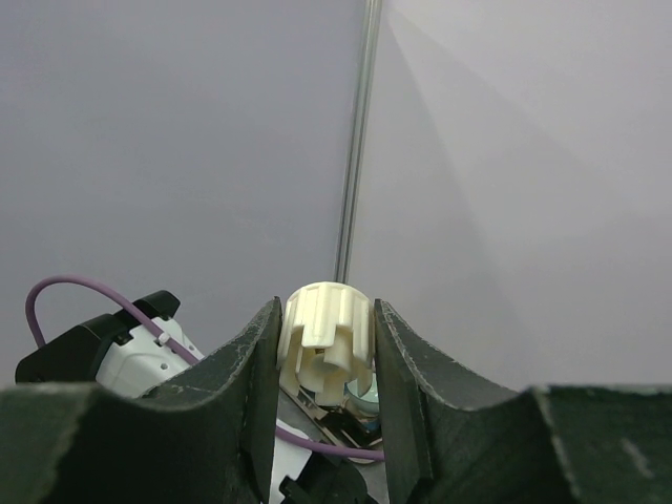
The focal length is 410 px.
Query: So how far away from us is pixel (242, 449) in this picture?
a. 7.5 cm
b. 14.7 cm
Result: a. 7.5 cm
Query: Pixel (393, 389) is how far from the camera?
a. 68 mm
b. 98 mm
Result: b. 98 mm
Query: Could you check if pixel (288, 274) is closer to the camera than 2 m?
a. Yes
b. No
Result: a. Yes
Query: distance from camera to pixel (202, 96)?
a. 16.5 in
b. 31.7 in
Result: b. 31.7 in
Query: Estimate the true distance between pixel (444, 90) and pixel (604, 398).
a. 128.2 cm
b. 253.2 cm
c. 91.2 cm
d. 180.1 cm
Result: c. 91.2 cm
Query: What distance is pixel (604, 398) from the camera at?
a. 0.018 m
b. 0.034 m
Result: b. 0.034 m
